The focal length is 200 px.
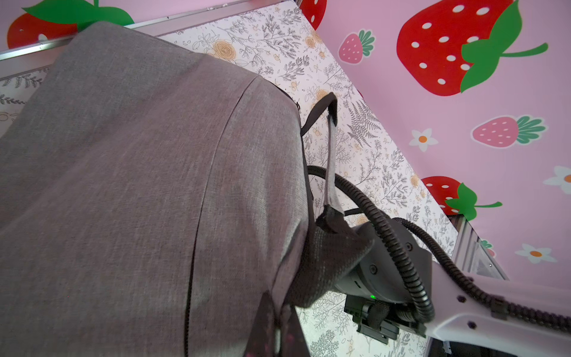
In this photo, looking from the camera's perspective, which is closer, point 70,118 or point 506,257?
point 70,118

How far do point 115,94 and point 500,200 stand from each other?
2.512 feet

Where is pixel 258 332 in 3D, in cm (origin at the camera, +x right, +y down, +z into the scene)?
(-0.7, 5.0, 7.3)

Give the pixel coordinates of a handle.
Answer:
[332,154]

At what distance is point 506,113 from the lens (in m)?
0.40

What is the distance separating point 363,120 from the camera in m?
0.47

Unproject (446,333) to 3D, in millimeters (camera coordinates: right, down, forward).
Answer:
(127, 105, 150)

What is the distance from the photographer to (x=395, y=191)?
46.2 cm

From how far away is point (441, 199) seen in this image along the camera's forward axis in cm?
57.4

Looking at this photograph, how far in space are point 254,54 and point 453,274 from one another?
42.2 cm

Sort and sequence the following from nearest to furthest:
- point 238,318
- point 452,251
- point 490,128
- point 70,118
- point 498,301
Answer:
1. point 238,318
2. point 498,301
3. point 70,118
4. point 490,128
5. point 452,251

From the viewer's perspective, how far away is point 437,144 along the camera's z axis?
50.7cm

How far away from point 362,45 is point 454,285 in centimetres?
53.7

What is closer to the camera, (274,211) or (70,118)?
(274,211)

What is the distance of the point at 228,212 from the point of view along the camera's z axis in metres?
0.13

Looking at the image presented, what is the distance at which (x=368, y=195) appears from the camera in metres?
0.42

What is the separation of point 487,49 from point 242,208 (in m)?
0.54

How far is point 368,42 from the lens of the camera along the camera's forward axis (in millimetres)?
494
